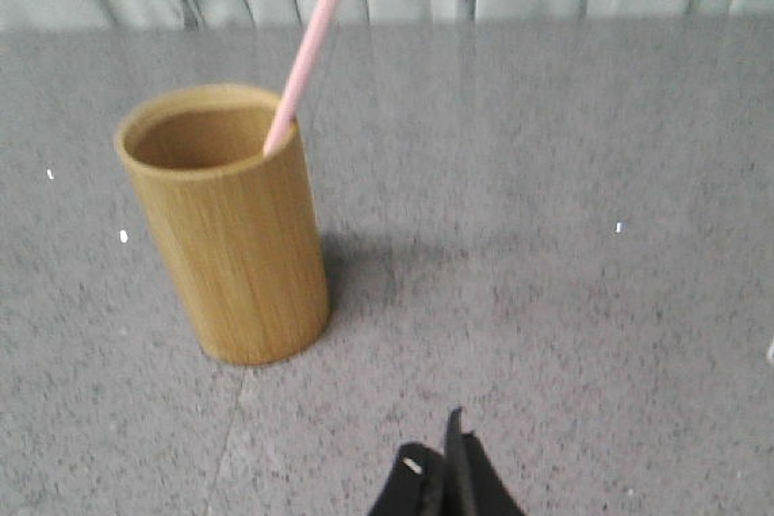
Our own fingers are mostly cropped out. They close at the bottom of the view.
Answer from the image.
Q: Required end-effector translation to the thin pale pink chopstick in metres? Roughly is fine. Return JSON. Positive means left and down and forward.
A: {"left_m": 0.07, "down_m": -0.05, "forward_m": 0.22}
